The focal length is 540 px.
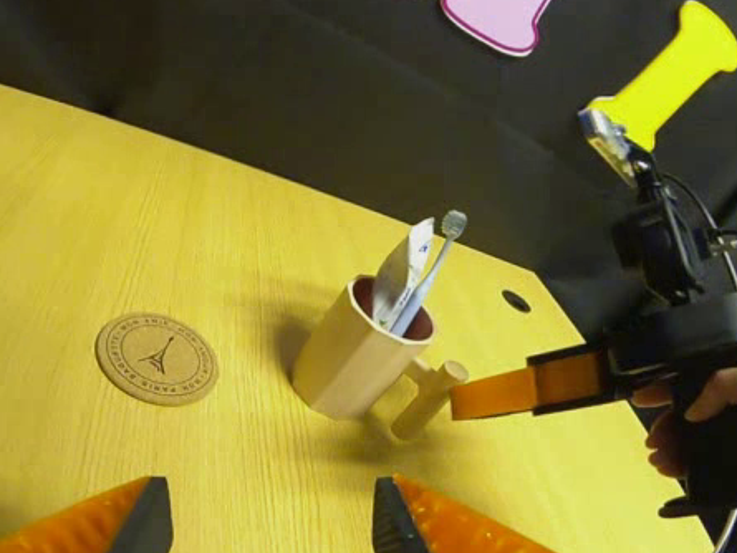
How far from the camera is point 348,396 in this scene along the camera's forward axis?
38.9cm

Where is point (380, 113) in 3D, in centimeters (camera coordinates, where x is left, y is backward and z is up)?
(-1.9, -65.6, 23.8)

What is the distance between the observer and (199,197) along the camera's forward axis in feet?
1.888

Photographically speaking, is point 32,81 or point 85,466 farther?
point 32,81

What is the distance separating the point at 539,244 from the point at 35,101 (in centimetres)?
82.1

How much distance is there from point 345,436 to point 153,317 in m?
0.180

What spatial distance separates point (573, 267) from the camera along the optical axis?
0.953 meters

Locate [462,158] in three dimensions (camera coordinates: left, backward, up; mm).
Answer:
(-138, -730, 188)

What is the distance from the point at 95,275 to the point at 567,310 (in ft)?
2.861

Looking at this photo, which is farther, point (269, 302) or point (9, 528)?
point (269, 302)

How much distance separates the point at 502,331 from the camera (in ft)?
2.310

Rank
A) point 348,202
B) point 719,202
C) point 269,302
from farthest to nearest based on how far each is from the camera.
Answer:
point 719,202
point 348,202
point 269,302

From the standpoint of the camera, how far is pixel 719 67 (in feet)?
2.182

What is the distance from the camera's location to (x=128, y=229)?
455mm

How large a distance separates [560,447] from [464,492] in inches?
7.53

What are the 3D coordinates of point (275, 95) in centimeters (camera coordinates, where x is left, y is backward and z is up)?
(11.1, -61.7, 25.7)

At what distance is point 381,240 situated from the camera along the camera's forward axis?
2.367 feet

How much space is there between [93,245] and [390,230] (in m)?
0.443

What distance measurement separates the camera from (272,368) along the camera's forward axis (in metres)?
0.409

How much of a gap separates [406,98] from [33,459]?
604mm

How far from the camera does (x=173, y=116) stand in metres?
0.617

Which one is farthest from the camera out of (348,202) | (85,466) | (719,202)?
(719,202)

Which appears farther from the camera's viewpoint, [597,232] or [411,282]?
[597,232]
